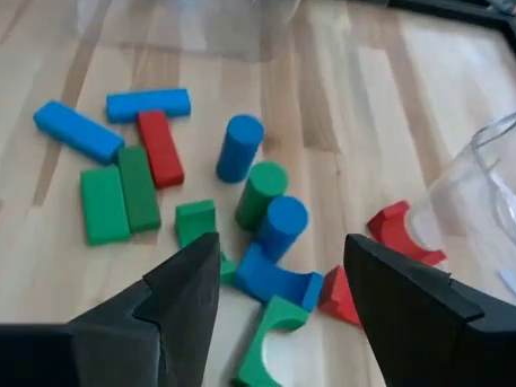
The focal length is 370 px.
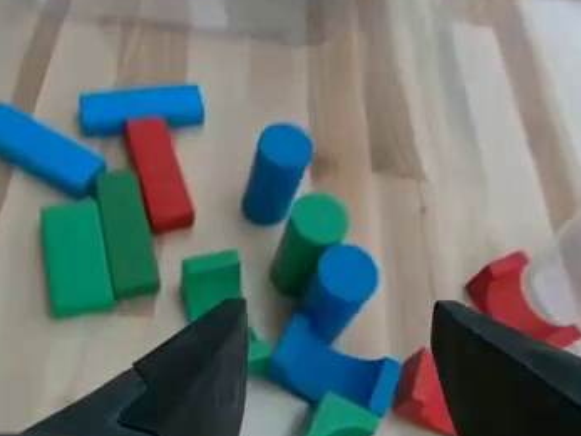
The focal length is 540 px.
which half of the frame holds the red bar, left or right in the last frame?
Left
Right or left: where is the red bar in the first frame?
Left
